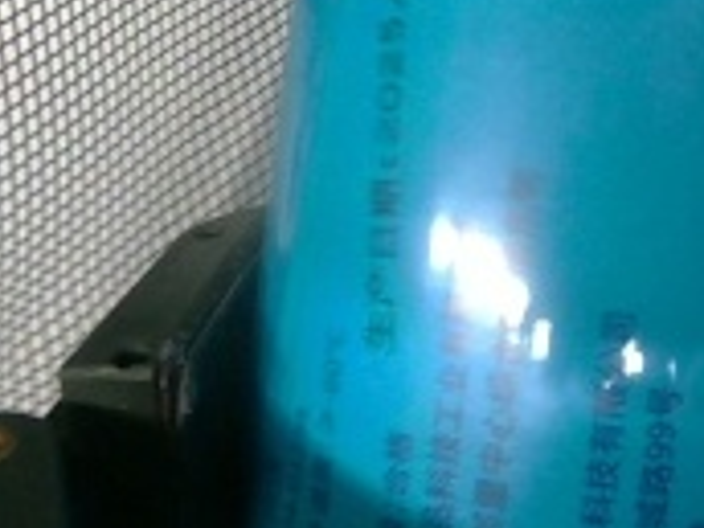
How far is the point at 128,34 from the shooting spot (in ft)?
0.784

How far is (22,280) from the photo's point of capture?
9.58 inches

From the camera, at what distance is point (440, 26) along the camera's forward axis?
0.061 meters

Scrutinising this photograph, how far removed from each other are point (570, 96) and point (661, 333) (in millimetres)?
17

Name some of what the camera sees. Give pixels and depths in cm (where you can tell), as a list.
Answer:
- basket mesh (18,51)
- tube (607,251): 6.0 cm

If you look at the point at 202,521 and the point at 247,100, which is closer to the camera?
the point at 202,521

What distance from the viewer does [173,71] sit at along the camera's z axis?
0.236 meters

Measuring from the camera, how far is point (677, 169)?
0.190 feet

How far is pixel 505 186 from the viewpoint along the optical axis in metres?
0.061

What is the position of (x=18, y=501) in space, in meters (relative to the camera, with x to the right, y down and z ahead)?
(-0.023, 0.016, 0.066)

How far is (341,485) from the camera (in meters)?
0.068

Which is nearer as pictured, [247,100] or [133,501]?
[133,501]

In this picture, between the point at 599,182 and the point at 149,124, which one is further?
the point at 149,124

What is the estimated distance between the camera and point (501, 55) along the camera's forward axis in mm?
60

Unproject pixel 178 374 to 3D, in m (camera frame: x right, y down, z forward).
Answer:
(-0.013, 0.009, 0.072)

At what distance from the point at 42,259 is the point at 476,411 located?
20.0 cm
